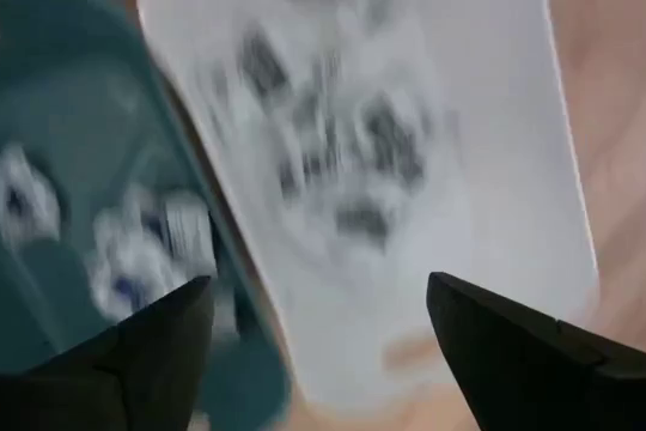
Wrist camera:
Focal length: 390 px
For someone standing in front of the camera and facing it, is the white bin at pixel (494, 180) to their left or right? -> left
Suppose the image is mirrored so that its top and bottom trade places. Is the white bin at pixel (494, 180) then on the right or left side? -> right
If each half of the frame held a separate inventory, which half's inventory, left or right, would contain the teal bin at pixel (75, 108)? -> left
